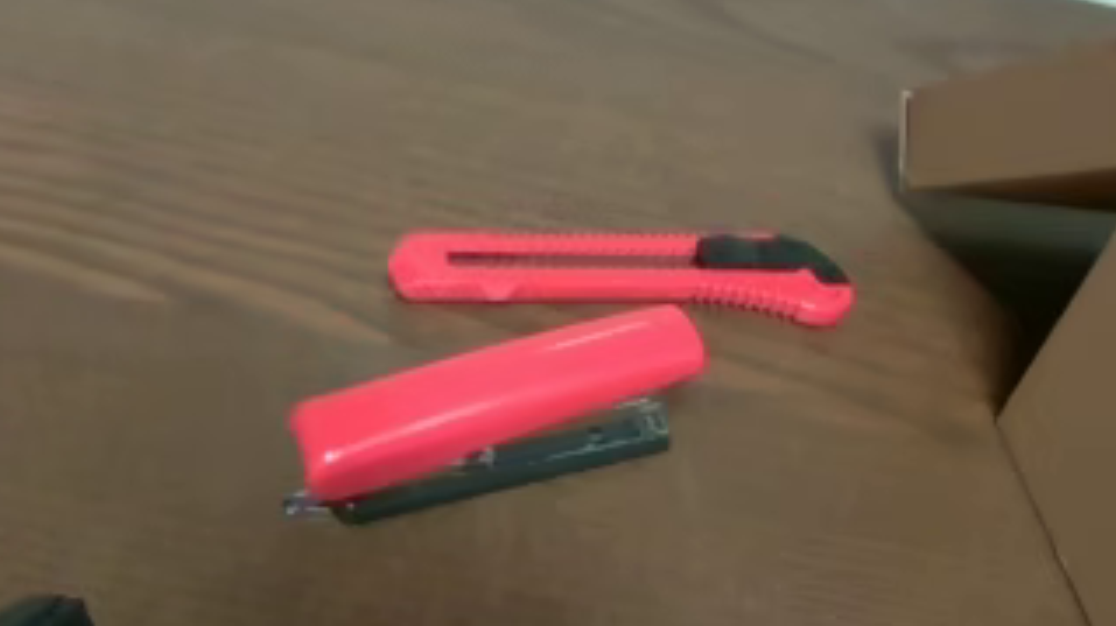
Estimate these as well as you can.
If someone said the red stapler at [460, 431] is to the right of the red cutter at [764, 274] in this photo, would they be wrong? yes
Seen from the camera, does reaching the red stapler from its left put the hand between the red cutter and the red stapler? no
